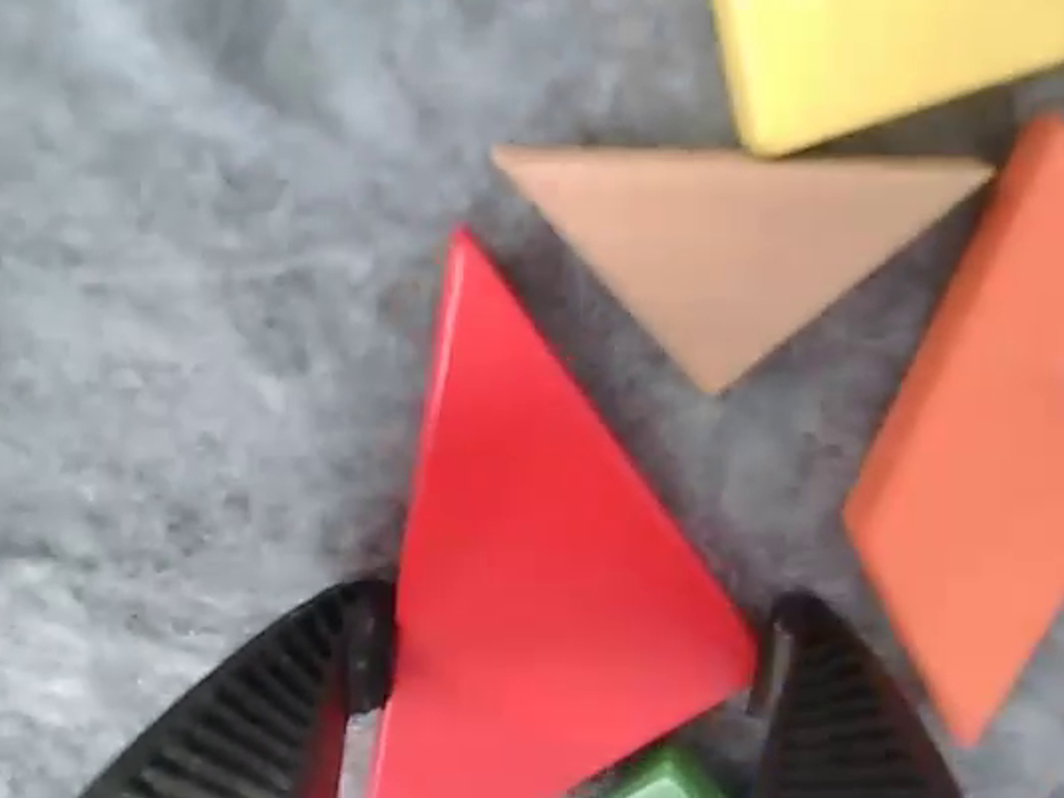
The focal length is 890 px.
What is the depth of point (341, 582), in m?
0.117
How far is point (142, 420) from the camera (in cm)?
10.8
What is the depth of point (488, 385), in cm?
9.7
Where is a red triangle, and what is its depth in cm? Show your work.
Pixel: (571, 633)
Edge pixels: (402, 568), (739, 618)
Size in pixels = sqrt((739 - 402)**2 + (618 - 568)**2) = 341 px
Real size ~ 4.2 cm
Depth = focal length * real size / size in pixels = 890 * 4.2 / 341 = 11.0 cm
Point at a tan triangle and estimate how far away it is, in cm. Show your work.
Pixel: (724, 247)
Edge pixels: (736, 377), (742, 157)
Size in pixels = sqrt((742 - 736)**2 + (377 - 157)**2) = 220 px
Real size ~ 2.3 cm
Depth = focal length * real size / size in pixels = 890 * 2.3 / 220 = 9.3 cm
